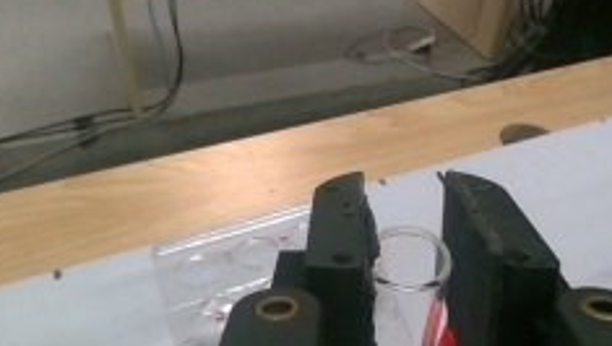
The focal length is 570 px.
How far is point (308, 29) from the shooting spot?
203.7 cm

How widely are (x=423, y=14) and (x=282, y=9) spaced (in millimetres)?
535

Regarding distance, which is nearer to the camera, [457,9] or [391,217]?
[391,217]

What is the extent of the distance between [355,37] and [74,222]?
1.75 metres

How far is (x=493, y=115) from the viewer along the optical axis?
1.539 ft

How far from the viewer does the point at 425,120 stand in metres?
0.46

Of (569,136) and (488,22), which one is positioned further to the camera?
(488,22)

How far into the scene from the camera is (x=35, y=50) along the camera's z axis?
187.2 centimetres

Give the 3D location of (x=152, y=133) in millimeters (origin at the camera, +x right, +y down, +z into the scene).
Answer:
(-402, -101, 1530)

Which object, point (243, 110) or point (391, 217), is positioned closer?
point (391, 217)

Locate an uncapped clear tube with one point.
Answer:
(412, 256)

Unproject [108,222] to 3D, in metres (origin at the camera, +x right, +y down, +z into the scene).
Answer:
(-0.124, 0.032, 0.363)

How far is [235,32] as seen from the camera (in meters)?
2.00

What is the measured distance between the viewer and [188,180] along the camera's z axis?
1.299 feet

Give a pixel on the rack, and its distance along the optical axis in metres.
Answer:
(214, 279), 0.215 metres

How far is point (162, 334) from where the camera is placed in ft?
0.91

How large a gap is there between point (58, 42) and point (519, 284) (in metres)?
2.07

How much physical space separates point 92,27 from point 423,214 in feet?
6.30

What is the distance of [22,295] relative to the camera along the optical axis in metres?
0.29
